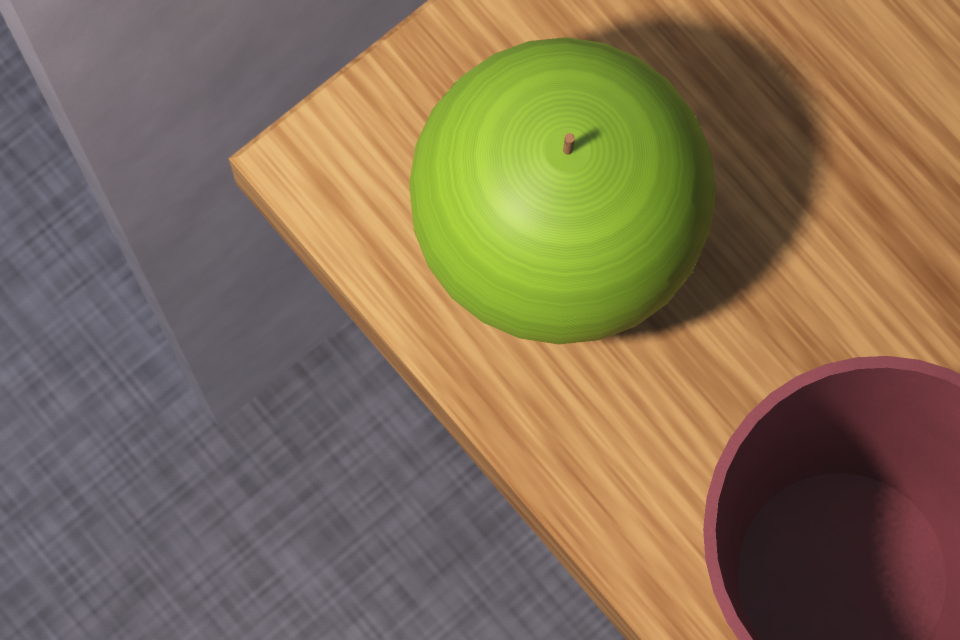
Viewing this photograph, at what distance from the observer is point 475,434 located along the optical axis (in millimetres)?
695

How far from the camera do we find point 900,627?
26.74 inches

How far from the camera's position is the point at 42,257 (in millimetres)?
1550

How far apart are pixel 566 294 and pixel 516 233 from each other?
21 mm

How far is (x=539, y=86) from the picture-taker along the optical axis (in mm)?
643

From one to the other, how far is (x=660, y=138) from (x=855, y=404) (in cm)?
8.4

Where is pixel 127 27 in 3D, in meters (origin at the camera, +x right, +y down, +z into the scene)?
(-0.127, -0.105, 0.905)

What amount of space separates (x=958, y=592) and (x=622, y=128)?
0.156 m

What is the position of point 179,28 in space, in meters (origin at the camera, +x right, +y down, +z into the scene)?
(-0.113, -0.109, 0.942)

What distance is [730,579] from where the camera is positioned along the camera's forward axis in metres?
0.648

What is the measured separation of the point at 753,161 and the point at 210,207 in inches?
19.00

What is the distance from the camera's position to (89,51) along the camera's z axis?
2.946 ft

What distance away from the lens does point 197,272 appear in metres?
1.223

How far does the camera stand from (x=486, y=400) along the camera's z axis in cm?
69.7

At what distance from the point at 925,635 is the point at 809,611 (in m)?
0.032

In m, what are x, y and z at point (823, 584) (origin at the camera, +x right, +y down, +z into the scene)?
(0.093, 0.072, 0.682)

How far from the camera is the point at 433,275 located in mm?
705

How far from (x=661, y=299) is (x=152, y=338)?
914 mm
